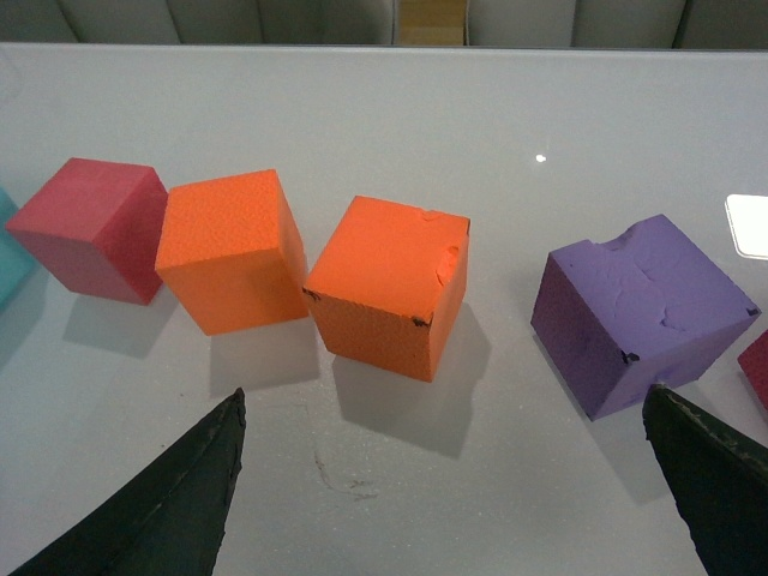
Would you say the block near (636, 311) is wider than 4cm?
yes
